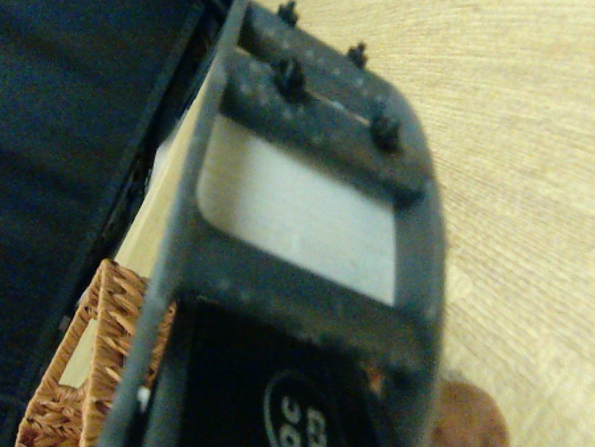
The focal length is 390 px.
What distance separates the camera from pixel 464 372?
0.166 meters

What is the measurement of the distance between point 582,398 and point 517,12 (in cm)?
16.6

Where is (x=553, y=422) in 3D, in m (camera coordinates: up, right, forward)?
(-0.060, 0.077, 0.144)

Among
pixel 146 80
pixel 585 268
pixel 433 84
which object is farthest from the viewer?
pixel 146 80

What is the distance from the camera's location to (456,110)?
205 mm

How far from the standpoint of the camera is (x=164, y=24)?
55.8 cm

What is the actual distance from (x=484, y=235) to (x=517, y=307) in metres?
0.030

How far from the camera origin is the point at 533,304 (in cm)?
15.7

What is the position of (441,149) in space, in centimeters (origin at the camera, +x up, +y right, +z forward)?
(3.7, 7.0, 20.5)

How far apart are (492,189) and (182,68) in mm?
549

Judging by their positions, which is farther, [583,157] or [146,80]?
[146,80]

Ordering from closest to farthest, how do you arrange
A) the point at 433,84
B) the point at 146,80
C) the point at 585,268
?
1. the point at 585,268
2. the point at 433,84
3. the point at 146,80

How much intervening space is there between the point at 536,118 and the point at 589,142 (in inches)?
0.89

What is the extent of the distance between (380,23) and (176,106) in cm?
43.4

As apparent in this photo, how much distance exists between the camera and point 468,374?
0.165 metres

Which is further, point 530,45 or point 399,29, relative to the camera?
point 399,29

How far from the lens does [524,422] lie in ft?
0.490

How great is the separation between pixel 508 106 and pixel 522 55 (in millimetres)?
27

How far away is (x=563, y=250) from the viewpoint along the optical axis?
6.14 inches

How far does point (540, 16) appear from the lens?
0.615 feet

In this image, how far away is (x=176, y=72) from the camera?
593 millimetres

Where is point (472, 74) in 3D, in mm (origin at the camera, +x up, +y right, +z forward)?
(75, 87, 205)
